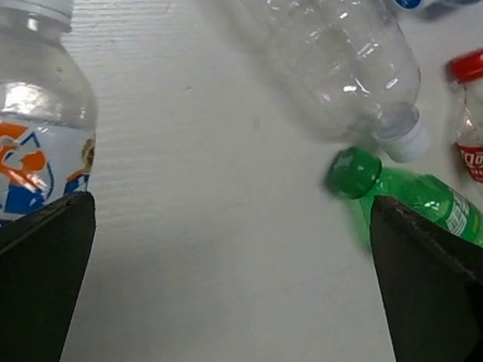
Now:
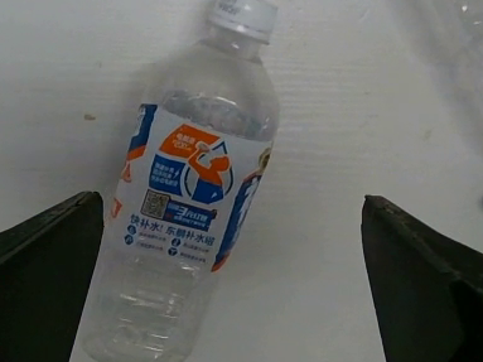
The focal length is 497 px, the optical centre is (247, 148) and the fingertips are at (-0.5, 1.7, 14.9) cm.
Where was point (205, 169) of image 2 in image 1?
[16, 171]
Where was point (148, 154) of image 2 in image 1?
out of view
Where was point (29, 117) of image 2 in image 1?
out of view
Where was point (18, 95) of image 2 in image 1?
out of view
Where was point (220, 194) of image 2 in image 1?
[40, 200]
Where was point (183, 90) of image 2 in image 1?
out of view
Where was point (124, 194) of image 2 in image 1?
out of view
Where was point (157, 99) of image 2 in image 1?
out of view
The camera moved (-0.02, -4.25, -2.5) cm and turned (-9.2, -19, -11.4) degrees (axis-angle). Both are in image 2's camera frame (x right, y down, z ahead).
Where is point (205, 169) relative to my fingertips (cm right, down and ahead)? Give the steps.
Match in image 1: (16, 171)
Lens distortion: small
With the camera's turn undone = (16, 171) rotated by (9.2, 19, 11.4) degrees = (201, 65)
Parallax in y = 65 - 169 = -104 px
Pixels from centre = 65 - 148 = -83 px
Depth = (focal length * move down - pixels from centre * move ahead) / parallax = (497 * (-4.25) - (-83) * (-2.5)) / (-104) = (-2112.25 - 207.5) / (-104) = -2319.75 / (-104) = 22.3 cm
Right of the camera = (x - centre x) * depth / focal length = (205 - 247) * 22.3 / 497 = -1.9 cm
Down from the camera = (y - centre y) * depth / focal length = (169 - 148) * 22.3 / 497 = 0.9 cm
Offset = (right, down, depth) - fingertips = (-1.9, 0.9, 22.3) - (-0.5, 1.7, 14.9) = (-1.4, -0.8, 7.4) cm
Between the fingers? no
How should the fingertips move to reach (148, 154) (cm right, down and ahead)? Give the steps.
Match in image 1: out of view, so can't triangulate
Depth ~ 22.1 cm
Right of the camera = (x - centre x) * depth / focal length = (148 - 247) * 22.1 / 497 = -4.4 cm
Down from the camera = (y - centre y) * depth / focal length = (154 - 148) * 22.1 / 497 = 0.3 cm
Offset = (right, down, depth) - fingertips = (-4.4, 0.3, 22.1) - (-0.5, 1.7, 14.9) = (-3.9, -1.4, 7.2) cm
Between the fingers? no
